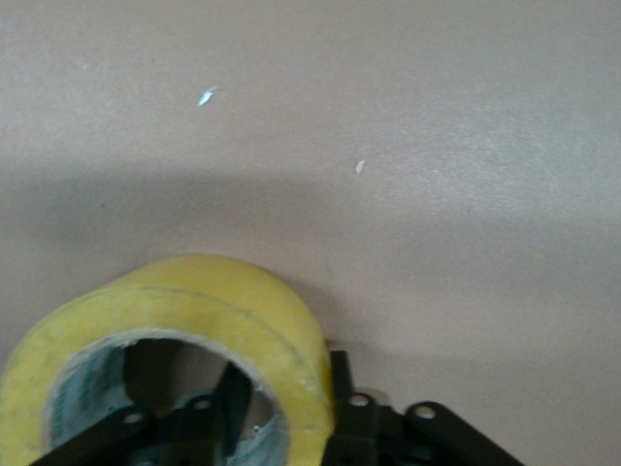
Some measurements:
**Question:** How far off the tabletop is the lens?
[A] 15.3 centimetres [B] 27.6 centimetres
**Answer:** [A]

